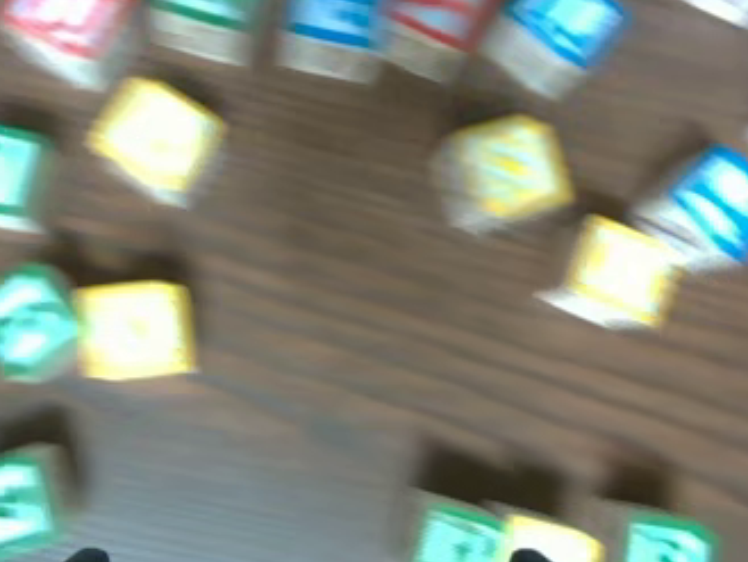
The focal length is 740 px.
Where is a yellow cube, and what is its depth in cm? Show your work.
Position in the image: (137, 310)
Opposite edges: (84, 334), (191, 326)
Apparent size = sqrt((191 - 84)^2 + (334 - 326)^2) = 107 px
Physical size ≈ 3.6 cm
Distance from the camera = focal length * physical size / apparent size = 740 * 3.6 / 107 = 24.9 cm
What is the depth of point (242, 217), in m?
0.28
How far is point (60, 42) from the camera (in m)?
0.25
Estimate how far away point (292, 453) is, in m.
0.28
